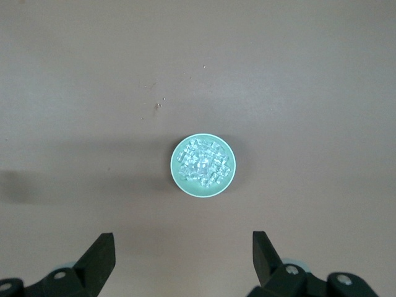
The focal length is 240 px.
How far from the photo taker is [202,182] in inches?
20.49

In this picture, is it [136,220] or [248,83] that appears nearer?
[248,83]

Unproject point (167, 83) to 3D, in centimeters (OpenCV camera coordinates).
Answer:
(-6.8, -14.3, 52.0)

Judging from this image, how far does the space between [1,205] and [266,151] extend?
25.20 inches

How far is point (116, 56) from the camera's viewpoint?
514 mm

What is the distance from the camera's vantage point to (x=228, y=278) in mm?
581

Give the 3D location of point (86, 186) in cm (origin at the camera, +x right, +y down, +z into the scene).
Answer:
(-26.4, 8.5, 55.7)

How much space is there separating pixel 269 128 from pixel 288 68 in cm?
13.3

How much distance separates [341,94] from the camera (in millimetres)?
513

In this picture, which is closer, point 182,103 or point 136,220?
point 182,103

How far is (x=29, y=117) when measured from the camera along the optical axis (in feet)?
1.77

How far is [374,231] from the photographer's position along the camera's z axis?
55.5cm

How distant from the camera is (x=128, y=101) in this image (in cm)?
52.7

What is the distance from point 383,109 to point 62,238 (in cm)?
79.9

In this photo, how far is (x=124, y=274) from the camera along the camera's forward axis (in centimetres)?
58.7

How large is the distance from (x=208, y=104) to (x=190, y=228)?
29.0cm

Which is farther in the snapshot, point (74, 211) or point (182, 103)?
point (74, 211)
